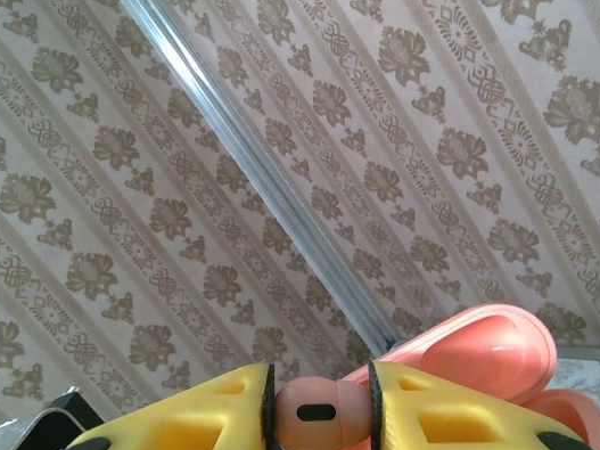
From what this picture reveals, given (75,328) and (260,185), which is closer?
(75,328)

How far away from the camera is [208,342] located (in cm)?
71.1

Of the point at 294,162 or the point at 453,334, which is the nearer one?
the point at 453,334

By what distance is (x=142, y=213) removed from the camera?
691 mm

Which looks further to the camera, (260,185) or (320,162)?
(260,185)

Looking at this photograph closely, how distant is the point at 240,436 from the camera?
6.4 centimetres

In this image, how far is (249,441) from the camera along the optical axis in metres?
0.06

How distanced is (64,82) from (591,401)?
746 mm

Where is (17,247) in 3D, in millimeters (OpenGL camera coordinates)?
(-373, -30, -597)

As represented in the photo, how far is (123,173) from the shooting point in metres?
0.69

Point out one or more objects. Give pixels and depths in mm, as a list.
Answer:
- matching pink earbud (319, 409): 84 mm

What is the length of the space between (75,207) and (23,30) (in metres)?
0.27

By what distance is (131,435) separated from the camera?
66 mm

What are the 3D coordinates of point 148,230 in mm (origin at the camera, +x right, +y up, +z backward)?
(-233, -8, -692)

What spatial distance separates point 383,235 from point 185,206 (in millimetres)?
324

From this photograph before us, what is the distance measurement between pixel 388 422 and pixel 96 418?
9.9 centimetres

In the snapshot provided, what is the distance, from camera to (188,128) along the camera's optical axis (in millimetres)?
753

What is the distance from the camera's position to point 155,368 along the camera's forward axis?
2.178 ft
